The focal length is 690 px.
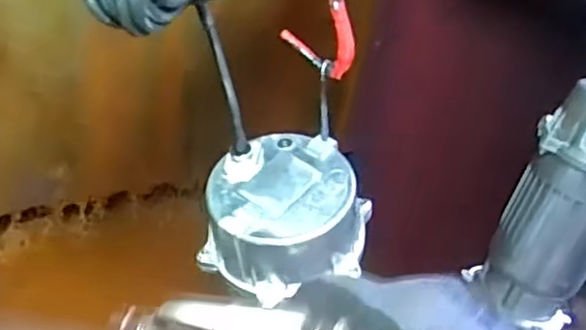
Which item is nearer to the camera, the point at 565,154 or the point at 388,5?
the point at 565,154

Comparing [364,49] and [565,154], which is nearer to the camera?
[565,154]

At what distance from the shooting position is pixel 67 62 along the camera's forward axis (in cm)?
130.2

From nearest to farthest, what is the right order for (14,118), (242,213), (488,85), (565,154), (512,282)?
(242,213) → (565,154) → (512,282) → (14,118) → (488,85)

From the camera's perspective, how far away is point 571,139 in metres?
0.83

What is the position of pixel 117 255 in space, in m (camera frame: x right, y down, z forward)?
(-0.457, 0.238, 1.789)

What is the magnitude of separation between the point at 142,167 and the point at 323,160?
1122mm

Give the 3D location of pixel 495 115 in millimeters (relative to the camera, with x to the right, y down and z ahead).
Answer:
(444, -106, 1520)

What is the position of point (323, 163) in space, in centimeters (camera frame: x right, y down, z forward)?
(2.8, -0.1, 64.0)

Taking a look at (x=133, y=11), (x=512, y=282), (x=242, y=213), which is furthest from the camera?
(x=512, y=282)

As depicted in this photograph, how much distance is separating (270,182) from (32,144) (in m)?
0.93

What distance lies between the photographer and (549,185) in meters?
0.87

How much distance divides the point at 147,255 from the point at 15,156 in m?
0.51

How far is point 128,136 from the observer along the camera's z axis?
1620mm

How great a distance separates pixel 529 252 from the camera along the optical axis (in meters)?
0.89

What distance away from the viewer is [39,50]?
1274 millimetres

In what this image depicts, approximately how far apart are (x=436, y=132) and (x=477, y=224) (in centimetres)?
25.6

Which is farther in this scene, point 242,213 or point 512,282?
point 512,282

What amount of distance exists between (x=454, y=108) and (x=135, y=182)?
0.80m

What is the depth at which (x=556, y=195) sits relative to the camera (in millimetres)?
861

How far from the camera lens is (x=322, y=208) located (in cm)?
59.7

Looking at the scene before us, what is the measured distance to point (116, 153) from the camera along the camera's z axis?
1.63 m

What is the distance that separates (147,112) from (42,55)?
0.35 meters
